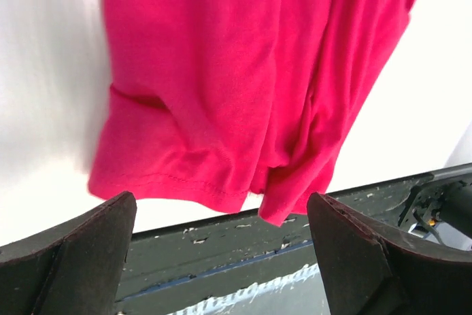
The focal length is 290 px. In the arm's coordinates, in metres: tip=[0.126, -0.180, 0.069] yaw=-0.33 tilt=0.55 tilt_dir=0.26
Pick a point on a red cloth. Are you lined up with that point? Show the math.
Red cloth: at (246, 74)
Spot straight below the gripper: (187, 151)
Gap right in the image ≈ 0.039 m
Gap up in the image ≈ 0.046 m
Image right, in the arm's axes = (cos(yaw), sin(yaw)) = (cos(-0.33), sin(-0.33)) = (0.946, -0.324)
Image up, in the arm's axes = (-sin(yaw), cos(yaw)) = (0.324, 0.946)
Move = gap right × image right + gap up × image up = 0.039 × (0.946, -0.324) + 0.046 × (0.324, 0.946) = (0.052, 0.031) m
Target = tip + move = (0.126, -0.180) + (0.052, 0.031) = (0.178, -0.149) m
Length of the move = √(0.052² + 0.031²) = 0.061 m
Lined up (within 0.02 m)? 0.061 ≥ 0.02, so no
